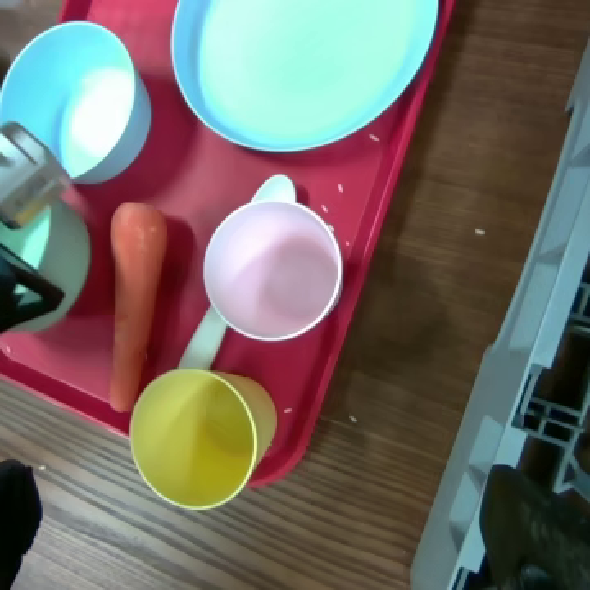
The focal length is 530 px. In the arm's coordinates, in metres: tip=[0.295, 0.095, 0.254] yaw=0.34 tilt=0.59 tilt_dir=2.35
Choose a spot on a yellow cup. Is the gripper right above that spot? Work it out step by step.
Yellow cup: pixel (205, 415)
Going straight down, the gripper lands at: (364, 385)
Error right in the picture ≈ -0.102 m
Error up in the picture ≈ -0.021 m
Picture right, in the arm's axes = (cos(yaw), sin(yaw)) = (cos(0.34), sin(0.34)) = (0.943, 0.333)
Picture up, in the arm's axes = (-sin(yaw), cos(yaw)) = (-0.333, 0.943)
Move = error right × picture right + error up × picture up = -0.102 × (0.943, 0.333) + (-0.021) × (-0.333, 0.943) = (-0.089, -0.054) m
New position = tip + move = (0.295, 0.095) + (-0.089, -0.054) = (0.206, 0.041) m
Distance to move = √((-0.089)² + (-0.054)²) = 0.104 m
Lined up (within 0.02 m)? 0.104 ≥ 0.02, so no
